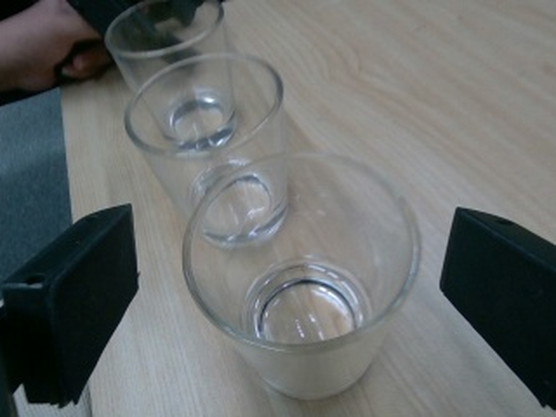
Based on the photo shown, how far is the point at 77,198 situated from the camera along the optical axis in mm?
257

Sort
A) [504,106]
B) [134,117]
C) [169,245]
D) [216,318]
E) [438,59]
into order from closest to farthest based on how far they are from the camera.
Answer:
[216,318] → [134,117] → [169,245] → [504,106] → [438,59]

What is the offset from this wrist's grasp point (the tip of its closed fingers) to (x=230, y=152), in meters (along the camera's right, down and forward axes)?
(-0.020, -0.029, 0.038)

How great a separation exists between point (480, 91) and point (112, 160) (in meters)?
0.274

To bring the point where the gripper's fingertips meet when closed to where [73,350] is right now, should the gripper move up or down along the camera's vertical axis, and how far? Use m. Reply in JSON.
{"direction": "down", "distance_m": 0.019}

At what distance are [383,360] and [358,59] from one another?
9.51 inches

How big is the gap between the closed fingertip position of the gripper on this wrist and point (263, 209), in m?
0.050

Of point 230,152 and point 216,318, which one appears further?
point 230,152

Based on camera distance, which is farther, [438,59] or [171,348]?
[438,59]

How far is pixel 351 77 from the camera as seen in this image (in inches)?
12.03

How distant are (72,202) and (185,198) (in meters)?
0.129

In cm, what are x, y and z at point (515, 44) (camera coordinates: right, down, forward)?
(18.5, -12.9, 30.7)

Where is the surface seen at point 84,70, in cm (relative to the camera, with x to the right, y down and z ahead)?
(-17.9, -12.8, 33.5)

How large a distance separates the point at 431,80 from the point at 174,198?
0.714ft

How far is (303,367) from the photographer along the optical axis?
11.7 centimetres

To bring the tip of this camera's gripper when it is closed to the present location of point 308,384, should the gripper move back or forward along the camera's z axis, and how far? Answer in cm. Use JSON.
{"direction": "forward", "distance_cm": 2.7}

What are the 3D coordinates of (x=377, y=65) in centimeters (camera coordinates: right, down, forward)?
(8.0, -11.6, 31.1)

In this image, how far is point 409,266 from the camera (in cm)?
10.6

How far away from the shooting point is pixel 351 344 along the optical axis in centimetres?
10.6

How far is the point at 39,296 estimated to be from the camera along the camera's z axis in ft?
0.188

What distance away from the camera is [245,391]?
17.1 cm

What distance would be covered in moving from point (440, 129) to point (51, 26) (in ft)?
1.038

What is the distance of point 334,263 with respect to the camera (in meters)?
0.187

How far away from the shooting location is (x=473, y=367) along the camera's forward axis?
6.66 inches

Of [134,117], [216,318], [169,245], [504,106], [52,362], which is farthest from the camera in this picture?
[504,106]

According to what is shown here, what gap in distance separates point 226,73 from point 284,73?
136 mm

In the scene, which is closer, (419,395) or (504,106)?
(419,395)
